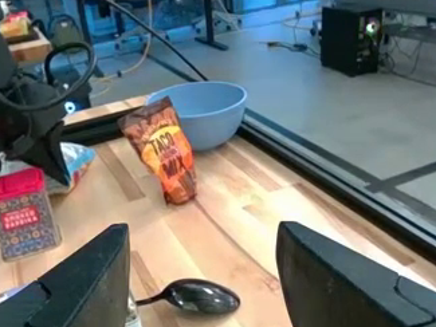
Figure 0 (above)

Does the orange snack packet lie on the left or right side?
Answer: left
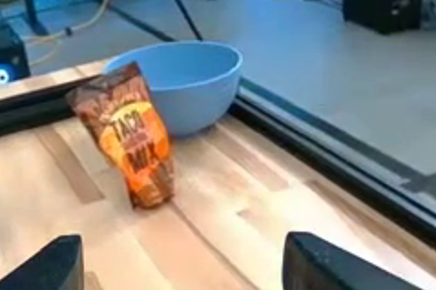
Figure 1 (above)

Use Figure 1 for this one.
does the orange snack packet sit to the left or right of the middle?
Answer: left
